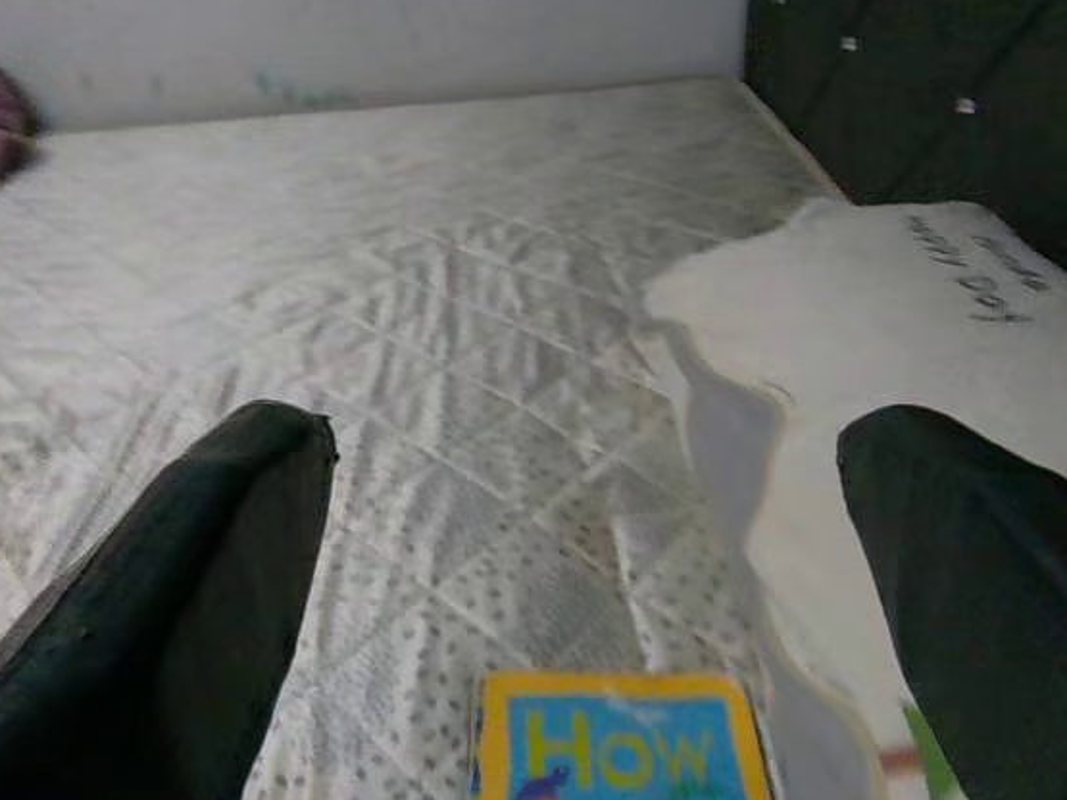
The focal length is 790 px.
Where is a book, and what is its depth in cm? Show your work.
Location: (591, 760)
Edges: (471, 761), (764, 761)
Size in the image = 764 - 471 = 293 px
Physical size ≈ 16.7 cm
Distance from the camera = focal length × physical size / size in the image = 790 × 16.7 / 293 = 45.0 cm
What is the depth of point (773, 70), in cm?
115.7
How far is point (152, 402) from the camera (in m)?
0.741
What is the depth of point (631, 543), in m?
0.577
